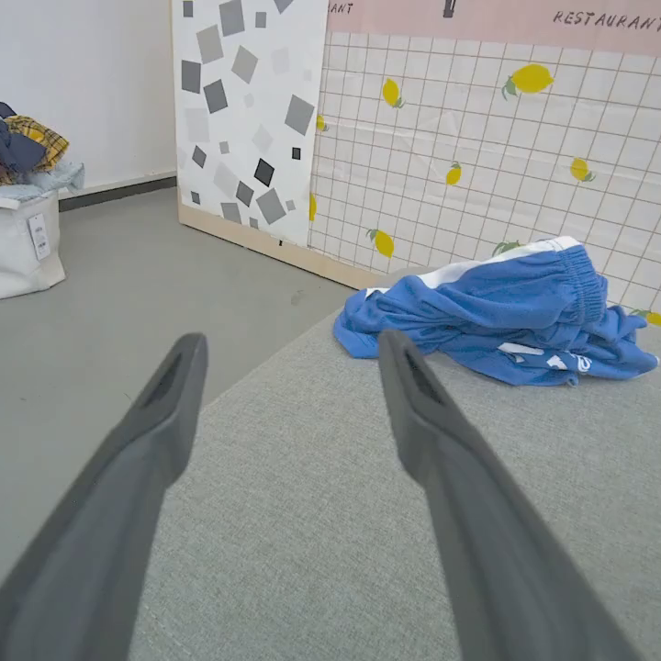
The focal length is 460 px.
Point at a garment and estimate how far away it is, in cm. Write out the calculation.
Pixel: (496, 318)
Edge pixels: (487, 260), (499, 381)
Size in the image = √((499 - 487)² + (381 - 260)²) = 122 px
Physical size ≈ 9.4 cm
Distance from the camera = focal length · physical size / size in the image = 460 · 9.4 / 122 = 35.4 cm
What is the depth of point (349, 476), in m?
0.278
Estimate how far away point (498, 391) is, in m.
0.343
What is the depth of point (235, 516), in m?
0.257
